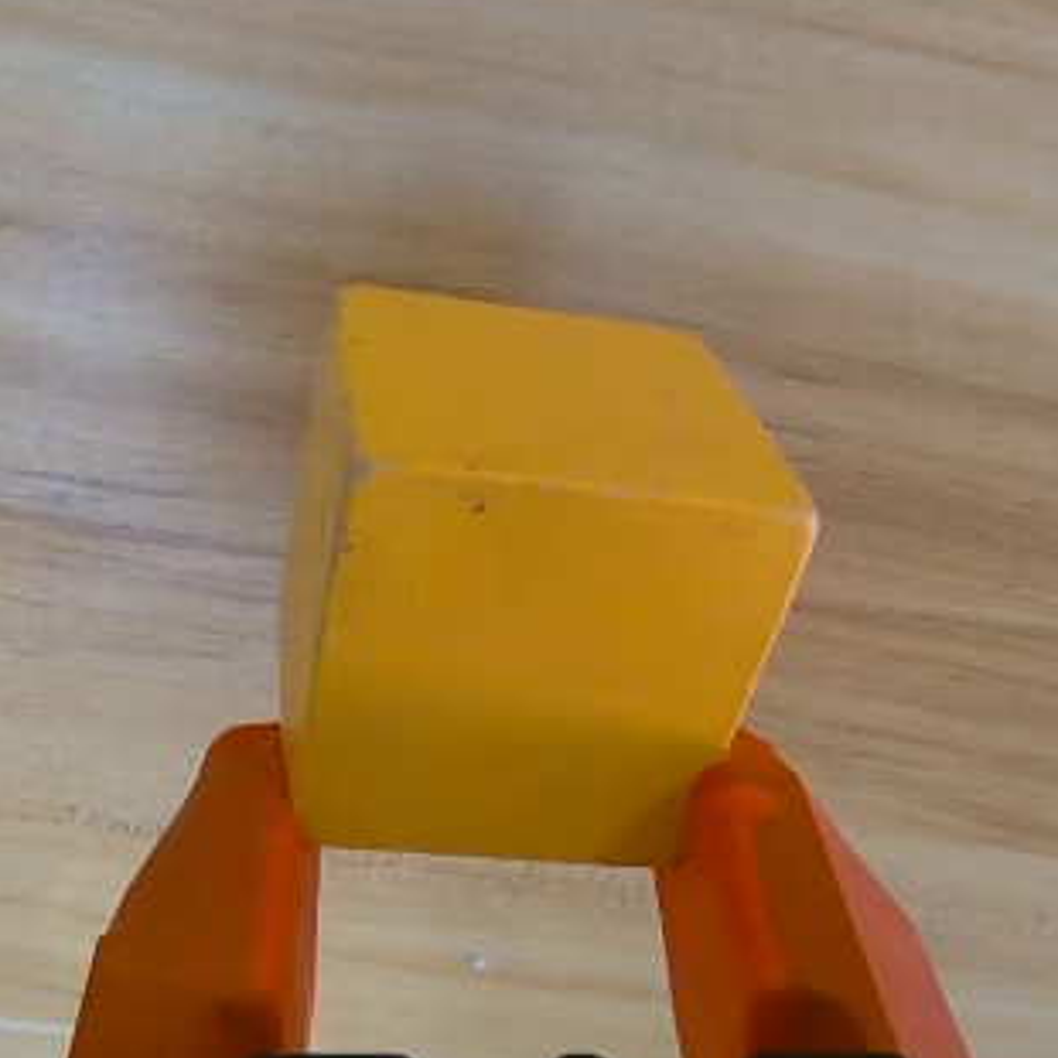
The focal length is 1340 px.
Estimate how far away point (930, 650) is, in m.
0.22
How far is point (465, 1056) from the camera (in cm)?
25.4
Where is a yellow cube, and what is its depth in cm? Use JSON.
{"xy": [554, 527], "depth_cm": 10.4}
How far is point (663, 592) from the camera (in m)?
0.11
